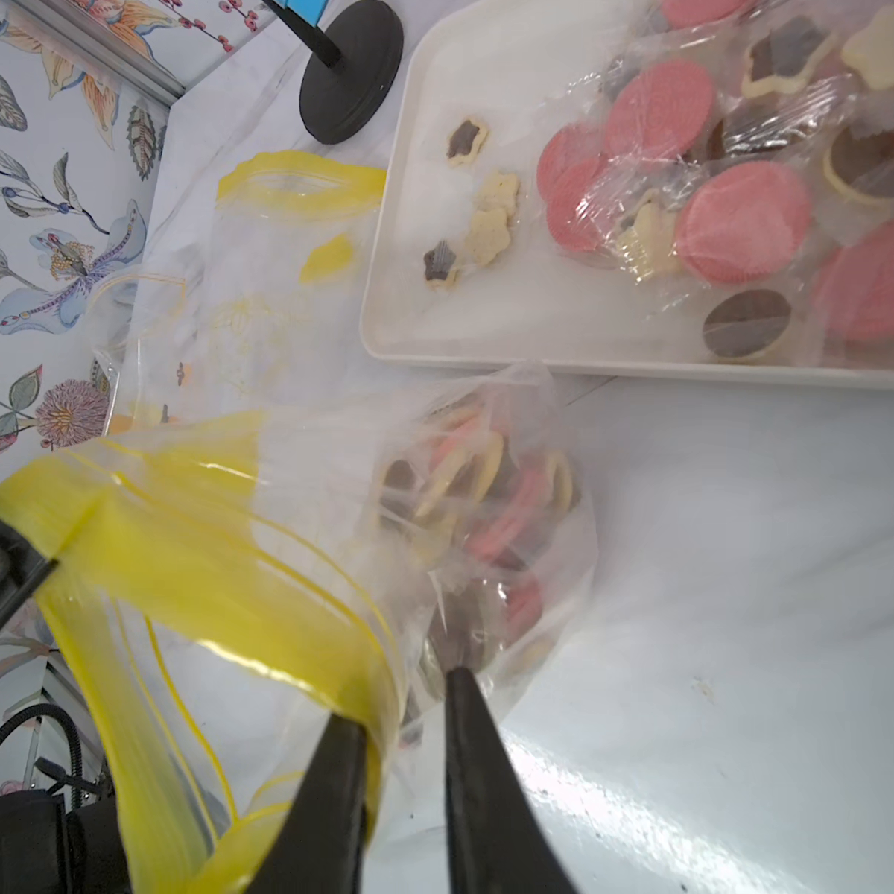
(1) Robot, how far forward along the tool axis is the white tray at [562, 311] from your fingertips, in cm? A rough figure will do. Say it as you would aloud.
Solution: Twenty-one centimetres
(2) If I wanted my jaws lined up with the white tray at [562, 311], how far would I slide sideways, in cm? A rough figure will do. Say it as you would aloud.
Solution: Right: nine centimetres
